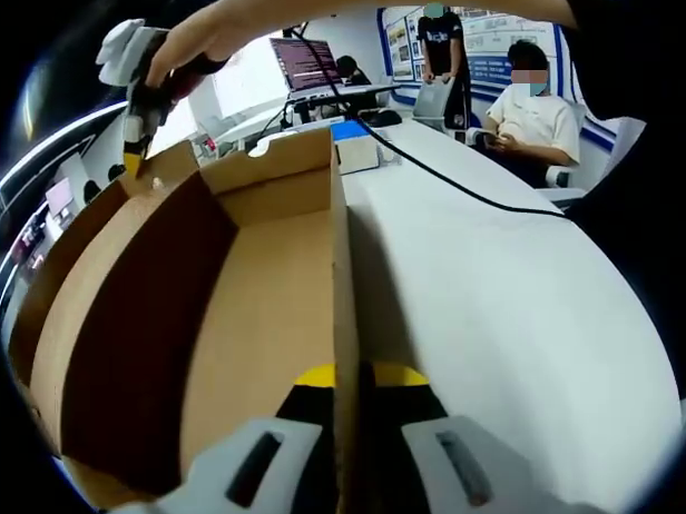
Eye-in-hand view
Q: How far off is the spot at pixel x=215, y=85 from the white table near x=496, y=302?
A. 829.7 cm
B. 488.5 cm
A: B
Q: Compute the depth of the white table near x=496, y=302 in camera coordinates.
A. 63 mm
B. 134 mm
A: B
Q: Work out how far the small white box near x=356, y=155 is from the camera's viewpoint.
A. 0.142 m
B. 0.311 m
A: B
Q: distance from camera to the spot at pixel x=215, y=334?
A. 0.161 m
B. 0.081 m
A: A
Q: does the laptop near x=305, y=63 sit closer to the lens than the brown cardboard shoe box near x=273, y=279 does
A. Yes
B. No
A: B
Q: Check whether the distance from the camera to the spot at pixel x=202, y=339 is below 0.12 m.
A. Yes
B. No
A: B
